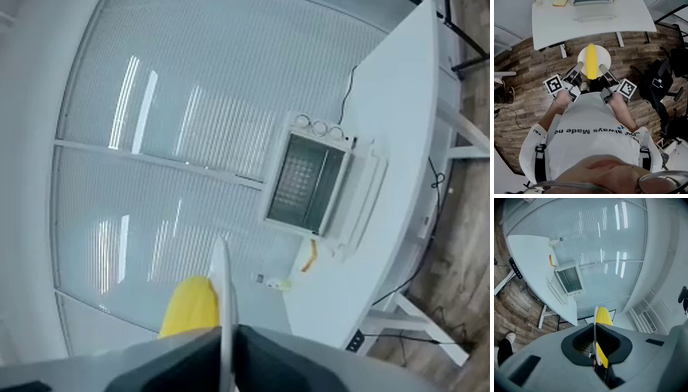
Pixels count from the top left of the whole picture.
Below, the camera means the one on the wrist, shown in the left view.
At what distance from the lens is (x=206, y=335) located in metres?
0.079

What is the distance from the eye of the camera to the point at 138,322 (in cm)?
109.1

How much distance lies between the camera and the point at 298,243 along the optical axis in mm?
1032

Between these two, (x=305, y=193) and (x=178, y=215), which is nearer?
(x=305, y=193)

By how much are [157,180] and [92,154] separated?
46.1 centimetres

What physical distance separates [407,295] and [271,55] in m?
1.621

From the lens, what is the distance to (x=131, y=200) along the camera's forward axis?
1.032 m

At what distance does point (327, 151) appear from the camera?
0.755 m

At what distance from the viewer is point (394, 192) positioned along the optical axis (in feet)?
1.429

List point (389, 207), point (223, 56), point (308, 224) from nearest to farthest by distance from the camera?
point (389, 207)
point (308, 224)
point (223, 56)

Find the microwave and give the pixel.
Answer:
(314, 183)

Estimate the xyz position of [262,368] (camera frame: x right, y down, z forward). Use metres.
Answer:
(0.009, 0.072, 0.067)

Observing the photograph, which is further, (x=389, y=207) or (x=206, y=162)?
(x=206, y=162)

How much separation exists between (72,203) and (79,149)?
0.343 m

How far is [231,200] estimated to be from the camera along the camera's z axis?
1021 mm

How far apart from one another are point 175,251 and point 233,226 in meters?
0.356

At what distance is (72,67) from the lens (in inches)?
37.91

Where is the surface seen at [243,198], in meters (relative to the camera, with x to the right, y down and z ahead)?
(-0.006, 0.009, 1.018)
